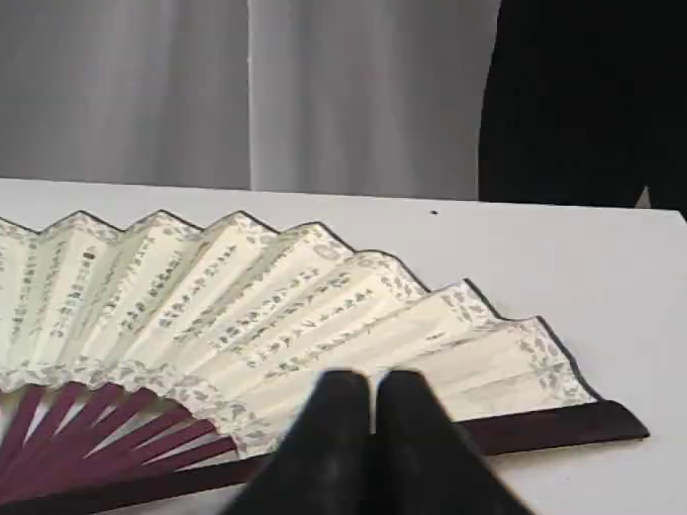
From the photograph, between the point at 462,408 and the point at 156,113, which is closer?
the point at 462,408

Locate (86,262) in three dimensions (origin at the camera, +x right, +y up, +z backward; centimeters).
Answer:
(-16.2, -0.3, -58.9)

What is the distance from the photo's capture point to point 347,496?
3.33 inches

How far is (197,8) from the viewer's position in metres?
1.396

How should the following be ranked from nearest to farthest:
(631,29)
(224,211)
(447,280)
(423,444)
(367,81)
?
(423,444), (447,280), (224,211), (631,29), (367,81)

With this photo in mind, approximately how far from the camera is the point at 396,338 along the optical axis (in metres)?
0.518

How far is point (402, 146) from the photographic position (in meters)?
1.430

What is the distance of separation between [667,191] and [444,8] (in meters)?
0.611

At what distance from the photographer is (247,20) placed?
1.390m

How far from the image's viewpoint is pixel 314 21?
136.7 centimetres

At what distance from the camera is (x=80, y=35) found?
1.446m

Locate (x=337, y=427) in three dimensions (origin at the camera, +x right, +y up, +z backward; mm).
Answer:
(-1, -18, -98)

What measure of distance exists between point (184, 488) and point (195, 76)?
1.131 meters

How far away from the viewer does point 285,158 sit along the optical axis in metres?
1.456

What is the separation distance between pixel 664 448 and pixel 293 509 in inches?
15.81

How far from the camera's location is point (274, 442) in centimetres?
42.1

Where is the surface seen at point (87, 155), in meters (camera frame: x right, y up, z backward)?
(-0.420, 0.169, -1.524)

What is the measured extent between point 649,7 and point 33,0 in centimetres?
101.2

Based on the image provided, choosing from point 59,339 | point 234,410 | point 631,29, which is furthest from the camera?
point 631,29

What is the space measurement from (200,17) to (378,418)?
1.373 metres

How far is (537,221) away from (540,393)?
0.689ft

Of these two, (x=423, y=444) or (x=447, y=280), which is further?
(x=447, y=280)

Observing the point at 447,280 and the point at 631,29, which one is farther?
the point at 631,29
